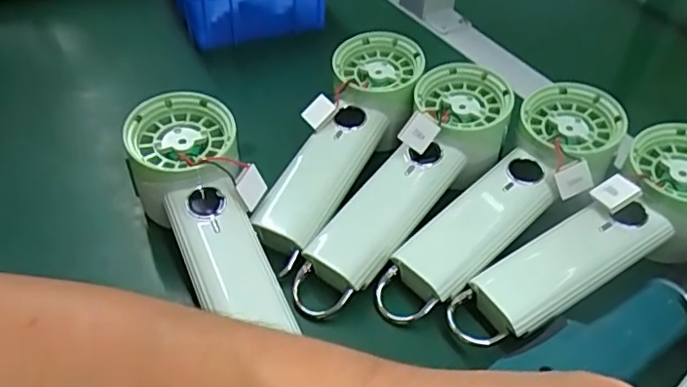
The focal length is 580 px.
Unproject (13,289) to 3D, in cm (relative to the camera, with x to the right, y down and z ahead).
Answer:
(-13.7, 4.0, 24.3)

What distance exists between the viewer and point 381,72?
406 millimetres

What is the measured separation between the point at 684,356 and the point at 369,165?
201 mm

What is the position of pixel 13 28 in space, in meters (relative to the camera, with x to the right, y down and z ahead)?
(-0.301, -0.150, 0.534)

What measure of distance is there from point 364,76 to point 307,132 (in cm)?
5.9

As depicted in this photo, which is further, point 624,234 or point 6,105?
point 6,105

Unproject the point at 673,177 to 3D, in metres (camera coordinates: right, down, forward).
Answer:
(0.194, -0.009, 0.340)

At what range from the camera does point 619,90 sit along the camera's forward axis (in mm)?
869

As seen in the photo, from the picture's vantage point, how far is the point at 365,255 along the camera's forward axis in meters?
0.32

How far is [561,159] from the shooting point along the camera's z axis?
0.34m

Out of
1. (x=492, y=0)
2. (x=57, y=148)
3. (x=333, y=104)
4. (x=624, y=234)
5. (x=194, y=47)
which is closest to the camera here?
(x=624, y=234)

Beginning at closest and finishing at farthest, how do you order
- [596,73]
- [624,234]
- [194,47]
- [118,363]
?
1. [118,363]
2. [624,234]
3. [194,47]
4. [596,73]

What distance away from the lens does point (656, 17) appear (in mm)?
820

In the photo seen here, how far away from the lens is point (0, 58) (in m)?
0.49

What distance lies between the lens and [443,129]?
359mm

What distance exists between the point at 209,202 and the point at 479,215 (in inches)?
6.16

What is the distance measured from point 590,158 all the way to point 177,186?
23.9cm

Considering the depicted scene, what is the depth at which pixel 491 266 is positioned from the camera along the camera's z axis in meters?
0.33

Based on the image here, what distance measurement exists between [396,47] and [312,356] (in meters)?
0.27

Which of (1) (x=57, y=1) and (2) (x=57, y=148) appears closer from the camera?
(2) (x=57, y=148)

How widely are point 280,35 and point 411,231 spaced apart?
275 mm

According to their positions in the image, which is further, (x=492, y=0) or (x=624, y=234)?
(x=492, y=0)

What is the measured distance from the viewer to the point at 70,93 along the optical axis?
0.46 m
